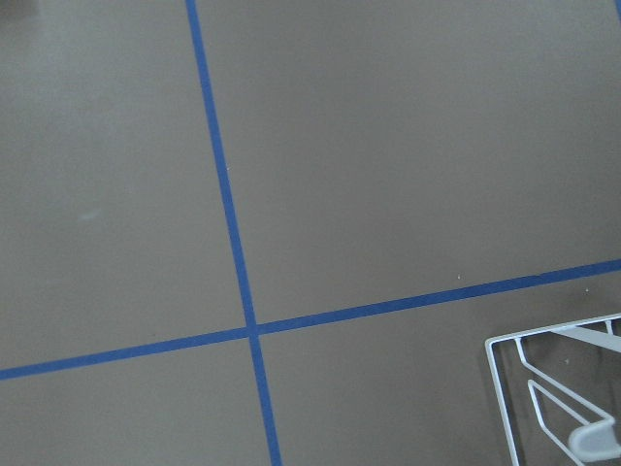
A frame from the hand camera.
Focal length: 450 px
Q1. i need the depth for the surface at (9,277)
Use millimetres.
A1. 459 millimetres

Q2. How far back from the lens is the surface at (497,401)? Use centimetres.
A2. 40.1 centimetres

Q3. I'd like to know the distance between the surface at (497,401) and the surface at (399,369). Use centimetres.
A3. 9.0 centimetres

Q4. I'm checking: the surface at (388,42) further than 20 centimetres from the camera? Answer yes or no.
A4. yes

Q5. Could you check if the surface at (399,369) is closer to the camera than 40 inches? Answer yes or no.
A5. yes

